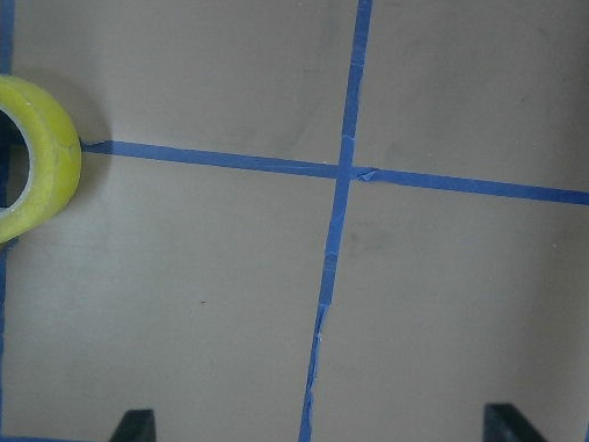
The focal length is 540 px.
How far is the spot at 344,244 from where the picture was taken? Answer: 16in
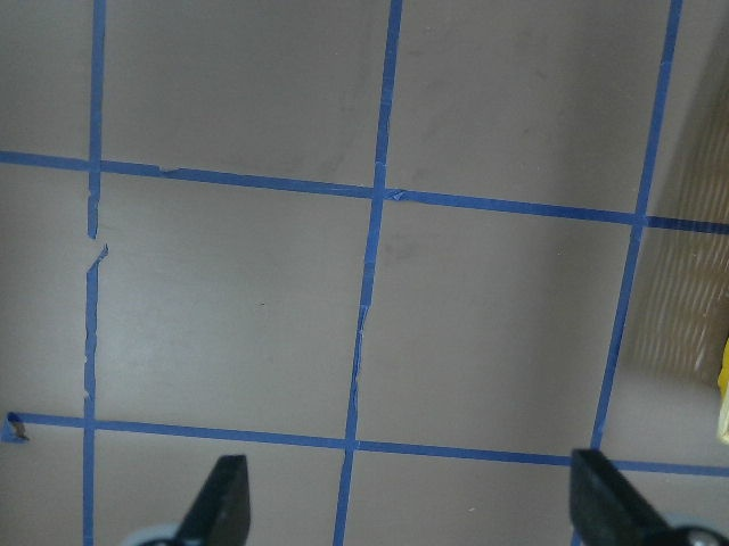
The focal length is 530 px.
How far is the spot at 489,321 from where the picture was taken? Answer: 19in
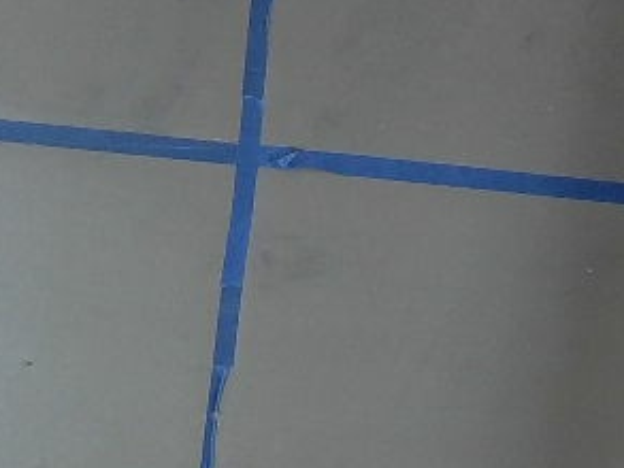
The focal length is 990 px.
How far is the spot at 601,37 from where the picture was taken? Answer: 19in
